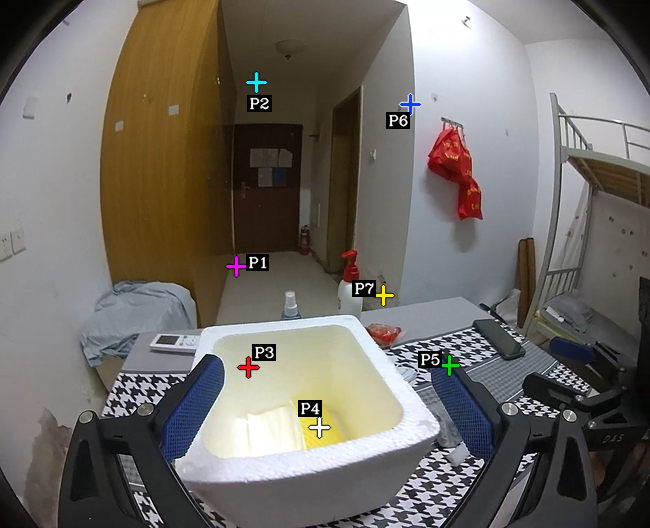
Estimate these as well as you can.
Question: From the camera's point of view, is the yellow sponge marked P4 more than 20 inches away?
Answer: nope

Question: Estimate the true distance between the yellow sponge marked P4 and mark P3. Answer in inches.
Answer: 4.6 inches

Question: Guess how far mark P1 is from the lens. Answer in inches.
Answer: 129.0 inches

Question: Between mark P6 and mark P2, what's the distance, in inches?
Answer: 106.3 inches

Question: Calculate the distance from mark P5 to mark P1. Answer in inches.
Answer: 135.7 inches

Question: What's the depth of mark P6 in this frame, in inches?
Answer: 46.8 inches

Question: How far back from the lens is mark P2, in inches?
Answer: 101.9 inches

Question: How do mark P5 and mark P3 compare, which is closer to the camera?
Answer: mark P5

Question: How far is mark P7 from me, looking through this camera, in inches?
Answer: 71.2 inches

